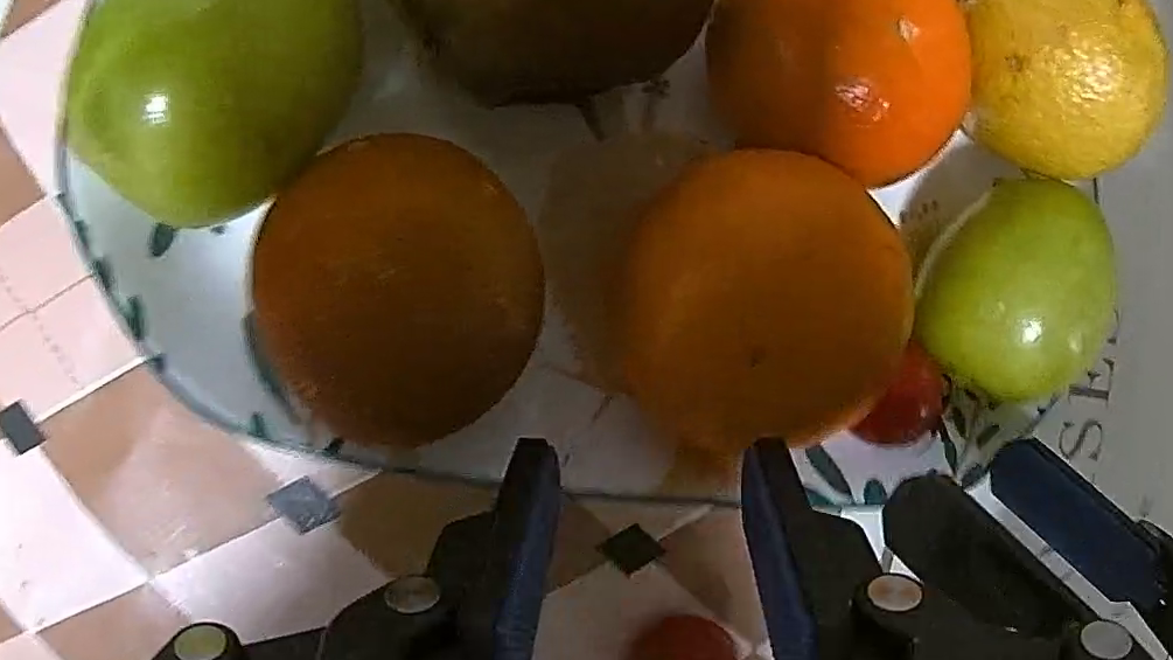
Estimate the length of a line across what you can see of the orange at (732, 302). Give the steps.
Real size ≈ 5.8 cm
Opposite edges: (617, 314), (912, 284)
Apparent size = √((912 − 617)² + (314 − 284)²) = 297 px
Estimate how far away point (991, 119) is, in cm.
15.9
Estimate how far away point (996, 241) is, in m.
0.15
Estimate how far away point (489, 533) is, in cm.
8.6
